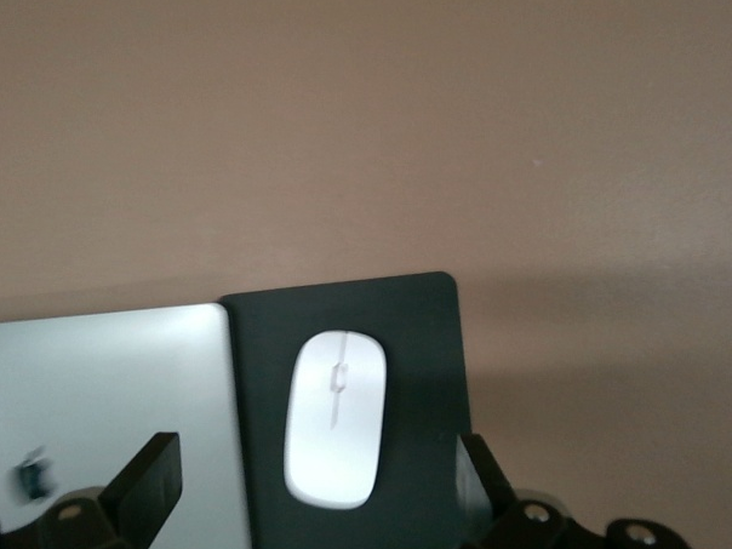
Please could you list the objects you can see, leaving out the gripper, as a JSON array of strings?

["laptop", "mouse pad", "computer mouse"]

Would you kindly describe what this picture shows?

A white computer mouse rests on a dark mouse pad beside a closed silver laptop on a brown surface, with the black gripper fingers visible at the bottom edge.

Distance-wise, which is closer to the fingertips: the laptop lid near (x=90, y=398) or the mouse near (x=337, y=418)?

The mouse.

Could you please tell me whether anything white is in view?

Yes, there is.

